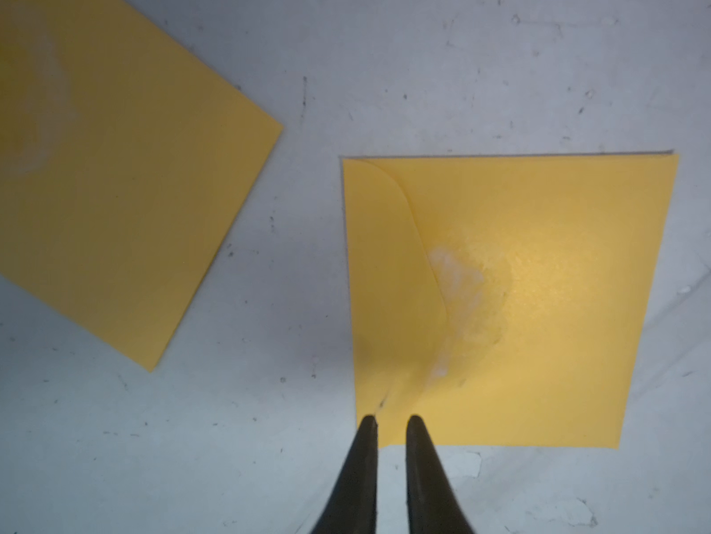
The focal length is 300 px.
What vertical jog, in the gripper's frame, puts the fingertips in line with the yellow envelope at (504, 252) in millimetres? 42 millimetres up
Is the yellow envelope at (504, 252) leftward or rightward of the gripper? right
How far away from the viewer does the yellow envelope at (504, 252) sit in millimetres? approx. 108 millimetres
